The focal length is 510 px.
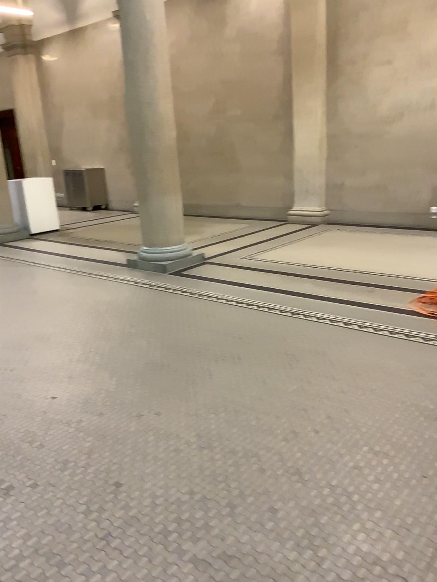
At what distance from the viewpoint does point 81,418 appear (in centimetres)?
295

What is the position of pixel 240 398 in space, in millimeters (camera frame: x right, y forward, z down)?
(134, 3081, 646)

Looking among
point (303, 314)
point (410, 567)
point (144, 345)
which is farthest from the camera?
point (303, 314)

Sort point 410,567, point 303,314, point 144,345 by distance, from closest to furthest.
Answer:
point 410,567 → point 144,345 → point 303,314

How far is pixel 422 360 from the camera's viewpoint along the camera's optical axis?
347cm

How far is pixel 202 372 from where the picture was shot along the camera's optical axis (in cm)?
347

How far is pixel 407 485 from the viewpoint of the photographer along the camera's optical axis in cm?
226

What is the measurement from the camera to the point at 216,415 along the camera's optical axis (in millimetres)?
2907

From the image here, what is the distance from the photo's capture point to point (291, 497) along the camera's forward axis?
7.27 feet

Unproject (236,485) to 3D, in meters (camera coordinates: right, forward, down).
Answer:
(0.08, 2.31, 0.87)

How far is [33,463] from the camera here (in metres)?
2.55

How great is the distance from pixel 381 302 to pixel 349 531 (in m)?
2.88

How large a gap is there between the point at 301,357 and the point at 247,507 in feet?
5.17

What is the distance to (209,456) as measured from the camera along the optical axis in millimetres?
2535

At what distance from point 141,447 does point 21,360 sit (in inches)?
64.3

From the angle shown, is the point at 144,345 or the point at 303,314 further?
the point at 303,314

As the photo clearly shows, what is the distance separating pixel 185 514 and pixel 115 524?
0.94ft

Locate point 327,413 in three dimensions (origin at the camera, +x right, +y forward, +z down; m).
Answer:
(0.61, 2.87, 0.68)

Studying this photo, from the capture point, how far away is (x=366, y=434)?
8.68 feet

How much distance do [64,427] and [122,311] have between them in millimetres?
2016

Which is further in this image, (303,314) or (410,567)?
(303,314)

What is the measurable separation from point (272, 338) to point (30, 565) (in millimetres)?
2433
